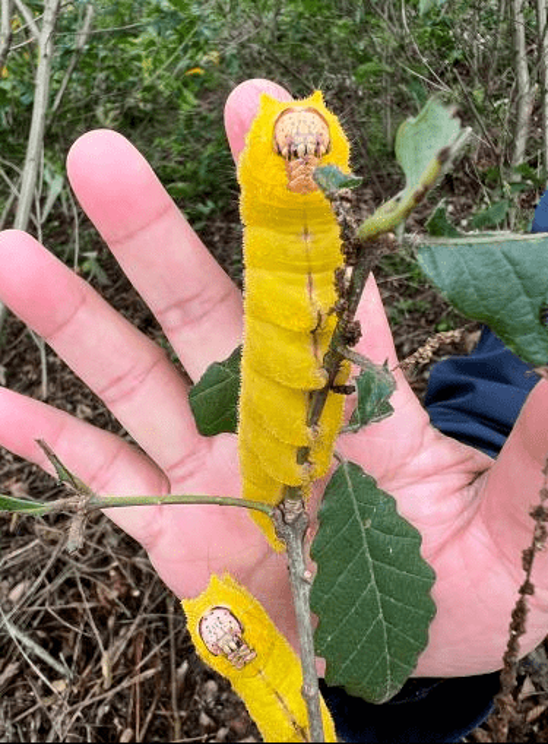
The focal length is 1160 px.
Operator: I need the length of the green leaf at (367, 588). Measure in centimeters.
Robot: about 6.1 centimeters
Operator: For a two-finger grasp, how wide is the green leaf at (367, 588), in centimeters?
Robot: about 3.0 centimeters
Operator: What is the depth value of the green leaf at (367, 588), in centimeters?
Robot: about 29.4 centimeters
